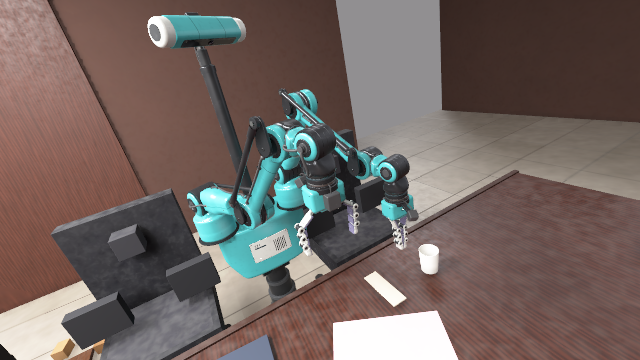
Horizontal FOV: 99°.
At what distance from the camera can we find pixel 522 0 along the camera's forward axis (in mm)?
4369

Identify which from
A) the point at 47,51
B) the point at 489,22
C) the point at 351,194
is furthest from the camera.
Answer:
the point at 489,22

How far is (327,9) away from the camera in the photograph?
3425 mm

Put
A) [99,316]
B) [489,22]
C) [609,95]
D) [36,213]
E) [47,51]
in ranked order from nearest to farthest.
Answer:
[99,316] → [47,51] → [36,213] → [609,95] → [489,22]

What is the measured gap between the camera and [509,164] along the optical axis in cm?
338.5

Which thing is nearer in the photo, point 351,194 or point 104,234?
point 104,234

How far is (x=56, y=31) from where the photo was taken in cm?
235.4

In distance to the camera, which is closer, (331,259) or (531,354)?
(531,354)

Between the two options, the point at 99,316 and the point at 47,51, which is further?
the point at 47,51

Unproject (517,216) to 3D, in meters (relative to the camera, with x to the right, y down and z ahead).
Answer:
(0.933, 0.172, 1.306)

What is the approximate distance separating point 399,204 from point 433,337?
45.2 cm

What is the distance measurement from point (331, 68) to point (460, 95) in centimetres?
360.7

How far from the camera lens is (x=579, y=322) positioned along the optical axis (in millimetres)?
817

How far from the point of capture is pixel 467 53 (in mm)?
5425

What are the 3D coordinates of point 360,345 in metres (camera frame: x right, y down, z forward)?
(0.129, 0.529, 0.883)

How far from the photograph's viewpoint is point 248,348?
93.6cm

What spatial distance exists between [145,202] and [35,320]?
226.3cm

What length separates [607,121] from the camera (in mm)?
3970

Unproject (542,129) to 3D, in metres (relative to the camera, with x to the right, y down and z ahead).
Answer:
(3.364, -0.763, 4.179)

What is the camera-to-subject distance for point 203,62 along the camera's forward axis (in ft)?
3.344

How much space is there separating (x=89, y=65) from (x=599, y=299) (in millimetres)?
3714

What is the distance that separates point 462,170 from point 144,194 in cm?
374.0

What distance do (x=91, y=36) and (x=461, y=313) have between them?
3.450 m
